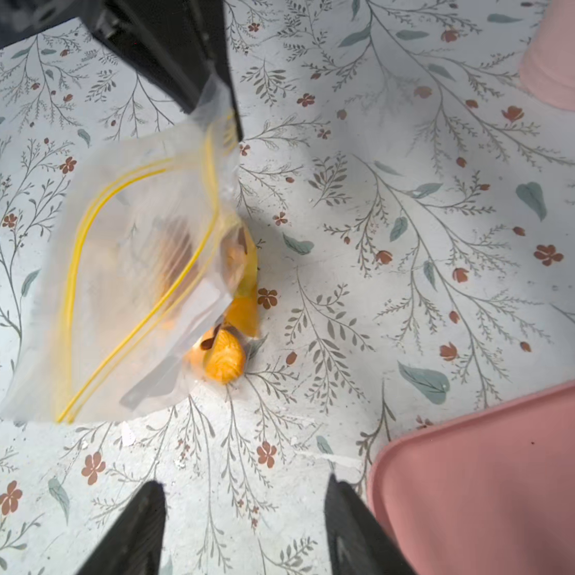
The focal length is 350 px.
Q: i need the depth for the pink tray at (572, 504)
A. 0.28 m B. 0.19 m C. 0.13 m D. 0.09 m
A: B
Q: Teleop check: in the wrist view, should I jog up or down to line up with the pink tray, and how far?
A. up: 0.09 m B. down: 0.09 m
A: B
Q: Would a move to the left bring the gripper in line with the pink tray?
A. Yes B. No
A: B
